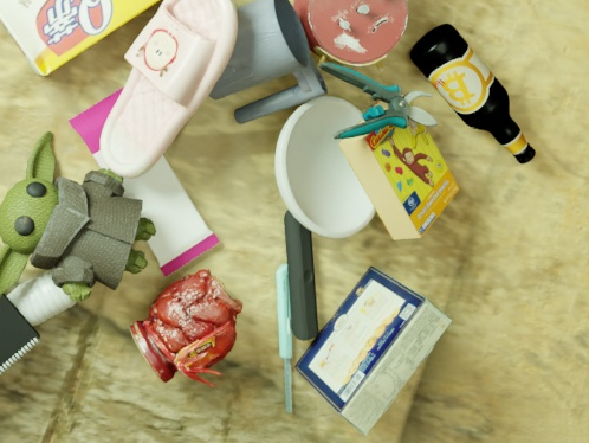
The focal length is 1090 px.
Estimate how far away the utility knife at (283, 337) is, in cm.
118.6
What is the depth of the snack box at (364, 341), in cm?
113.9
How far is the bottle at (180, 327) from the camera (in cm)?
111.8
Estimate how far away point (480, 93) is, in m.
1.18
